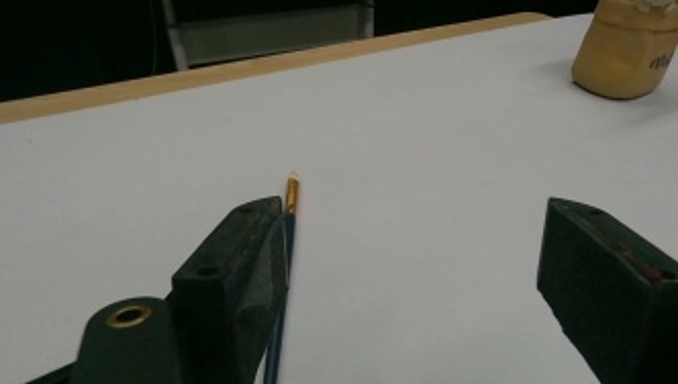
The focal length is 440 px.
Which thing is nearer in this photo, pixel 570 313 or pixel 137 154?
pixel 570 313

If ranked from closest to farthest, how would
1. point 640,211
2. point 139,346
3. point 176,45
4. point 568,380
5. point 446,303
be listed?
1. point 139,346
2. point 568,380
3. point 446,303
4. point 640,211
5. point 176,45

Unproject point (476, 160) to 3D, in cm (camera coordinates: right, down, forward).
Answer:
(9.8, -2.2, 30.9)

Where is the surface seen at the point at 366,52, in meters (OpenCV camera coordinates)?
(0.035, -0.171, 0.547)

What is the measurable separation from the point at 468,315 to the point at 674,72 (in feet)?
1.342

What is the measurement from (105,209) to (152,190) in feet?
0.093

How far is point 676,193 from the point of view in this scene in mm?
273

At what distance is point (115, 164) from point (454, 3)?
180.8cm

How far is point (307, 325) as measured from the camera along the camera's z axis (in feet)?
0.658

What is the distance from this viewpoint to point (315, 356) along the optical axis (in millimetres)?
187

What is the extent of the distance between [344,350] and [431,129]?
0.207 metres

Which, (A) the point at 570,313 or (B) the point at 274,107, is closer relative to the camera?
(A) the point at 570,313

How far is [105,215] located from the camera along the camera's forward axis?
10.55 inches

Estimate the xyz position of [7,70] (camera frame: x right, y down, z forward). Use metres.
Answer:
(-1.102, -0.403, 1.572)

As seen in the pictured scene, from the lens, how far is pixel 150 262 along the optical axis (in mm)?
236

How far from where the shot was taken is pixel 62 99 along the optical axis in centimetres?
44.7

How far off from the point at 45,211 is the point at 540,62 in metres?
0.451

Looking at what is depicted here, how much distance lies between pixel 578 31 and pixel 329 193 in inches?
17.61

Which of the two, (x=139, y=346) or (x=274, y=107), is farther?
(x=274, y=107)

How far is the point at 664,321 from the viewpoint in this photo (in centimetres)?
6.5

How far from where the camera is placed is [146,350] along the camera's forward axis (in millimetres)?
62

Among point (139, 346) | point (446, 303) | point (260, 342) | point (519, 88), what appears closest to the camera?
point (139, 346)

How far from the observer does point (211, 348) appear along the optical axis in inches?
2.93
